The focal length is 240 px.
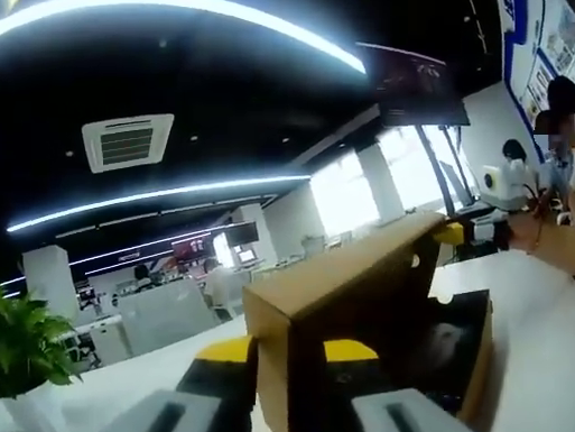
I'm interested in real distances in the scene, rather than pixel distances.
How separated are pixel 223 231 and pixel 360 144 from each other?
3.198m

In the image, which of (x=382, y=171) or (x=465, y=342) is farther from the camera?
(x=382, y=171)

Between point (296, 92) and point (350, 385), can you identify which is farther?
point (296, 92)

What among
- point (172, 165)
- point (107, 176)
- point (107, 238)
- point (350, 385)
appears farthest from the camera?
point (107, 238)

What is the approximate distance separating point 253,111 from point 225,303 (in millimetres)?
2406

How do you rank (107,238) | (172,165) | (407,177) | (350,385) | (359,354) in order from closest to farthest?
(350,385) → (359,354) → (172,165) → (407,177) → (107,238)

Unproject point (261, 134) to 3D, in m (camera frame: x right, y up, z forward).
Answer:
(-0.385, 1.252, 3.429)

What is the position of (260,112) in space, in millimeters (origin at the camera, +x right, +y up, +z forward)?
(-347, 1373, 2901)

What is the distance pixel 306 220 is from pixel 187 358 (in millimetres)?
4822

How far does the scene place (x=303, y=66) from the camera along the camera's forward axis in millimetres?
2282

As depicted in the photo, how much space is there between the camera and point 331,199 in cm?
523.7

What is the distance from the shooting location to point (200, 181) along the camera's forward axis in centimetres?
402.4

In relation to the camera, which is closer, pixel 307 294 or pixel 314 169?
pixel 307 294

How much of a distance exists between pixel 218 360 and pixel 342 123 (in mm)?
4437

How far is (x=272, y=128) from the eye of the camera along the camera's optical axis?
3.390m

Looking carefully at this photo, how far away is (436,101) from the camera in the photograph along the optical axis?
2.502ft

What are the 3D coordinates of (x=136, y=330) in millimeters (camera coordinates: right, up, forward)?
(-708, -519, 834)

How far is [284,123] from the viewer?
3.395 m

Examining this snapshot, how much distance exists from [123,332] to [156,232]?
3413 mm

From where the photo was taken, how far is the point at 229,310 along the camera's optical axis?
2483 millimetres

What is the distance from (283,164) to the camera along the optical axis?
4.916m

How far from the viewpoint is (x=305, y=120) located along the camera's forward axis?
351.0 centimetres

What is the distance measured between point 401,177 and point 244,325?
4061 mm
